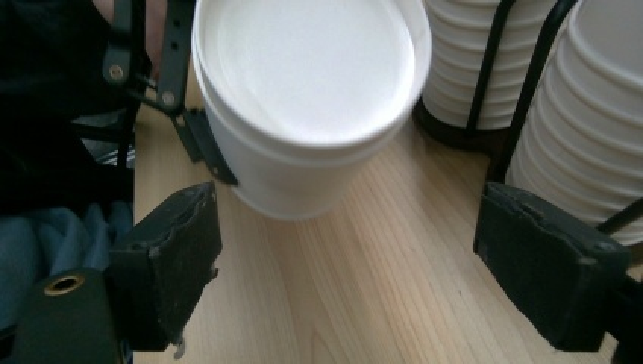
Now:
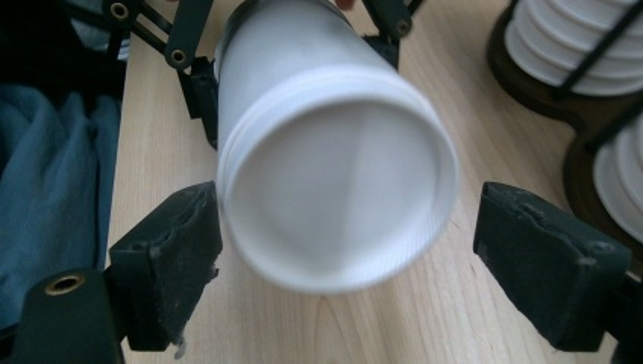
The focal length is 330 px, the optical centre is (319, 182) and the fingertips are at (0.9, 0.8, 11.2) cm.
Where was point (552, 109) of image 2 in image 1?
[468, 145]
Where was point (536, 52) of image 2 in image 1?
[443, 108]
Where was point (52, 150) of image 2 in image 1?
[82, 255]
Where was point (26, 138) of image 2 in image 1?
[63, 249]
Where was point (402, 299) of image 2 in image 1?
[378, 321]
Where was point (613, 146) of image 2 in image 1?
[511, 165]
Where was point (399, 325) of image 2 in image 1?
[379, 343]
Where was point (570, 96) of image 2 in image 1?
[477, 132]
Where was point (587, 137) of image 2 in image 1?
[496, 162]
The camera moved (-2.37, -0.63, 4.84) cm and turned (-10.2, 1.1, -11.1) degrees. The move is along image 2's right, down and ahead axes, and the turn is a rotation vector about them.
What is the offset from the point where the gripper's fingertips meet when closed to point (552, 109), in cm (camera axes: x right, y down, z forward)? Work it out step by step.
In image 1: (468, 145)
Lens distortion: small
Corrected for the turn = (468, 145) rotated by (10.2, -1.1, 11.1) degrees = (475, 115)
Parallax in x = 475 - 552 = -77 px
Pixels from centre = 475 - 319 = 156 px
Depth = (focal length × move right - pixels from centre × move ahead) / parallax = (330 × (-2.37) - 156 × 4.84) / (-77) = (-782.1 - 755.04) / (-77) = -1537.14 / (-77) = 20.0 cm
Right of the camera ≈ 14.3 cm
Down from the camera ≈ -4.5 cm
Offset = (right, down, depth) - fingertips = (14.3, -4.5, 20.0) - (0.9, 0.8, 11.2) = (13.4, -5.3, 8.8) cm
If I closed now, would that point be between the fingertips? no
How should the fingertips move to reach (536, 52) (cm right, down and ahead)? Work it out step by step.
In image 1: (443, 108)
Lens distortion: small
Corrected for the turn = (443, 108) rotated by (10.2, -1.1, 11.1) degrees = (460, 71)
Parallax in x = 460 - 536 = -76 px
Pixels from centre = 460 - 319 = 141 px
Depth = (focal length × move right - pixels from centre × move ahead) / parallax = (330 × (-2.37) - 141 × 4.84) / (-76) = (-782.1 - 682.44) / (-76) = -1464.54 / (-76) = 19.3 cm
Right of the camera ≈ 12.8 cm
Down from the camera ≈ -7.7 cm
Offset = (right, down, depth) - fingertips = (12.8, -7.7, 19.3) - (0.9, 0.8, 11.2) = (11.9, -8.5, 8.1) cm
If I closed now, would that point be between the fingertips? no
